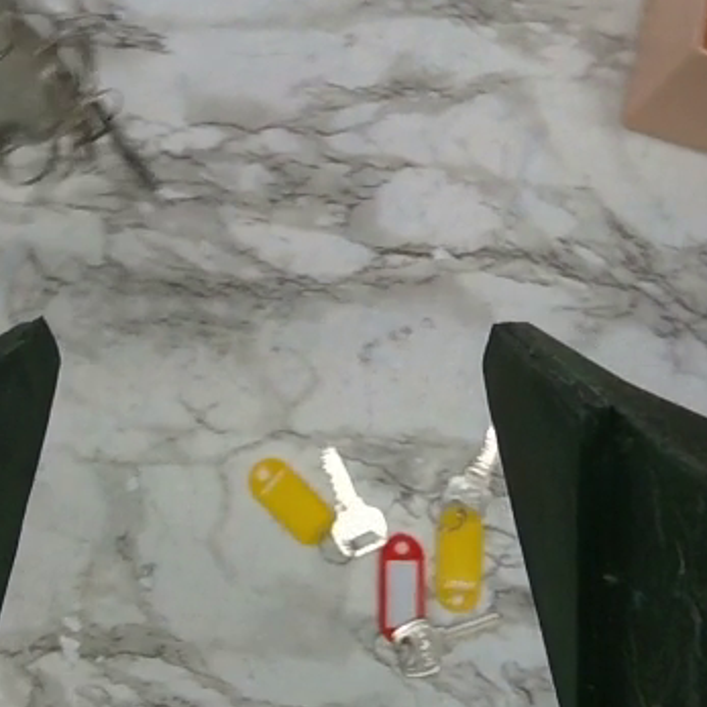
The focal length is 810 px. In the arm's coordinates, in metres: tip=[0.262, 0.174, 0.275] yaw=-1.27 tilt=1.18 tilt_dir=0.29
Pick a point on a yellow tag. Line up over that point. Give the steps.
Yellow tag: pixel (457, 579)
Spot straight below the gripper: (274, 427)
Error right in the picture ≈ 0.087 m
Error up in the picture ≈ -0.072 m
Picture right, in the arm's axes = (cos(yaw), sin(yaw)) = (cos(-1.27), sin(-1.27)) = (0.296, -0.955)
Picture up, in the arm's axes = (-sin(yaw), cos(yaw)) = (0.955, 0.296)
Move = error right × picture right + error up × picture up = 0.087 × (0.296, -0.955) + (-0.072) × (0.955, 0.296) = (-0.043, -0.104) m
Target = tip + move = (0.262, 0.174) + (-0.043, -0.104) = (0.219, 0.070) m
Length of the move = √((-0.043)² + (-0.104)²) = 0.113 m
Already lined up (within 0.02 m)? 0.113 ≥ 0.02, so no
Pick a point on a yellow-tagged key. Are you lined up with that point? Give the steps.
Yellow-tagged key: pixel (282, 490)
Spot straight below the gripper: (274, 427)
Error right in the picture ≈ 0.003 m
Error up in the picture ≈ -0.029 m
Picture right, in the arm's axes = (cos(yaw), sin(yaw)) = (cos(-1.27), sin(-1.27)) = (0.296, -0.955)
Picture up, in the arm's axes = (-sin(yaw), cos(yaw)) = (0.955, 0.296)
Move = error right × picture right + error up × picture up = 0.003 × (0.296, -0.955) + (-0.029) × (0.955, 0.296) = (-0.027, -0.011) m
Target = tip + move = (0.262, 0.174) + (-0.027, -0.011) = (0.235, 0.163) m
Length of the move = √((-0.027)² + (-0.011)²) = 0.029 m
Lined up (within 0.02 m)? 0.029 ≥ 0.02, so no
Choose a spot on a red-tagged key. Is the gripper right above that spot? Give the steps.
Red-tagged key: pixel (404, 555)
Spot straight below the gripper: (274, 427)
Error right in the picture ≈ 0.062 m
Error up in the picture ≈ -0.060 m
Picture right, in the arm's axes = (cos(yaw), sin(yaw)) = (cos(-1.27), sin(-1.27)) = (0.296, -0.955)
Picture up, in the arm's axes = (-sin(yaw), cos(yaw)) = (0.955, 0.296)
Move = error right × picture right + error up × picture up = 0.062 × (0.296, -0.955) + (-0.060) × (0.955, 0.296) = (-0.039, -0.077) m
Target = tip + move = (0.262, 0.174) + (-0.039, -0.077) = (0.223, 0.097) m
Length of the move = √((-0.039)² + (-0.077)²) = 0.086 m
Lined up (within 0.02 m)? 0.086 ≥ 0.02, so no
